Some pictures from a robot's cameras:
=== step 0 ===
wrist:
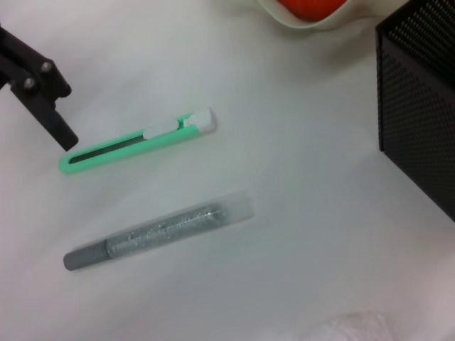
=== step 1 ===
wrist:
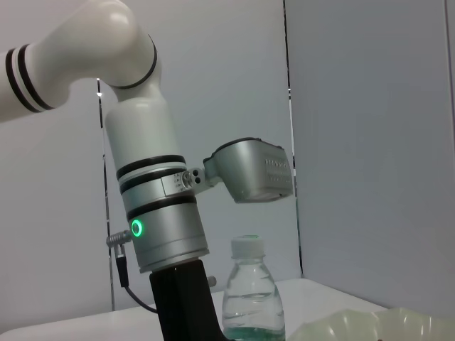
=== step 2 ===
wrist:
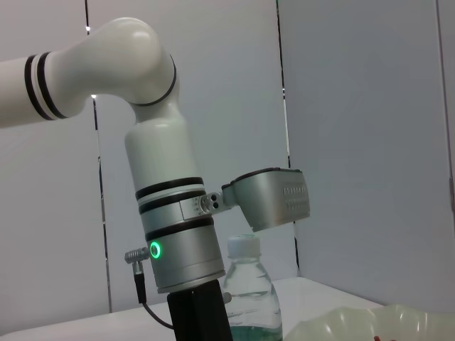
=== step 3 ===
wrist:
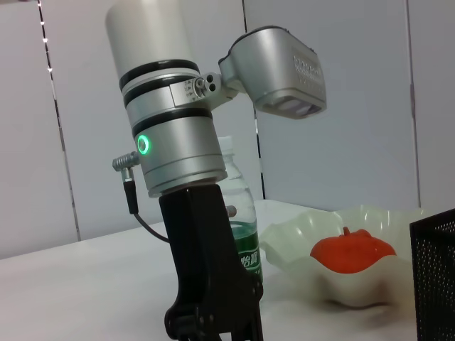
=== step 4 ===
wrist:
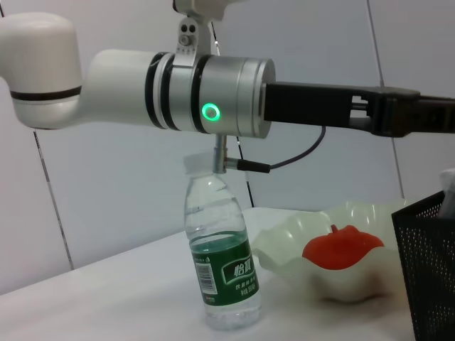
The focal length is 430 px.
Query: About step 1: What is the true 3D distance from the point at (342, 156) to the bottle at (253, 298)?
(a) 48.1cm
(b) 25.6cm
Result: (a)
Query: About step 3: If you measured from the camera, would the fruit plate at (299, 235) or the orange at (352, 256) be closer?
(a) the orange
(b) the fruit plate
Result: (a)
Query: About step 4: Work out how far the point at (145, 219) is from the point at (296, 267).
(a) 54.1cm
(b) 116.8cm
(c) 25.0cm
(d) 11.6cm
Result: (a)
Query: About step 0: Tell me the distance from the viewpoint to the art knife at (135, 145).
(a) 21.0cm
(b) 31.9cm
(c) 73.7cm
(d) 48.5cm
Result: (b)
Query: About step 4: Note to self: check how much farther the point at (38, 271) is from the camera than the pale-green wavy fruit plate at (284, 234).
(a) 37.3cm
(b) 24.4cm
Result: (b)
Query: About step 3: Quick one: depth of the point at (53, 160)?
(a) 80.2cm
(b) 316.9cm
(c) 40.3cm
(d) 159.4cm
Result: (a)
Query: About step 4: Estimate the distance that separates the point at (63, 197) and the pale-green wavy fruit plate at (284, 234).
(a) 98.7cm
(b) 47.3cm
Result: (b)
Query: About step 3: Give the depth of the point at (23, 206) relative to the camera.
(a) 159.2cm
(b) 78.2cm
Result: (b)
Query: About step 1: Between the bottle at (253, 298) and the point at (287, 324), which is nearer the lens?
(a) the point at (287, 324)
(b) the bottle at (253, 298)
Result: (b)
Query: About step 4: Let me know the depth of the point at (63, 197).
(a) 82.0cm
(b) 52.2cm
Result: (a)
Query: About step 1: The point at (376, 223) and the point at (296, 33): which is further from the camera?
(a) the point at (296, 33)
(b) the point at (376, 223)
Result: (a)
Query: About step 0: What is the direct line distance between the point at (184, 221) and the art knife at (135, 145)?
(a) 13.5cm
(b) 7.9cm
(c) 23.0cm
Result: (b)
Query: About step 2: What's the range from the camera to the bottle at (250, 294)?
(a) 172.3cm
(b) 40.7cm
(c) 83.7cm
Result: (b)
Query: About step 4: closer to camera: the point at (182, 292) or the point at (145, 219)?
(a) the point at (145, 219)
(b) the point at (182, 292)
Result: (b)
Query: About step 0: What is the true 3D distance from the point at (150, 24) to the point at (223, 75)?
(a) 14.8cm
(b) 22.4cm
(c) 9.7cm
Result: (c)
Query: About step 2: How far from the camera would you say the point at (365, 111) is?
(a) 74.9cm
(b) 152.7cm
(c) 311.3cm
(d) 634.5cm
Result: (a)
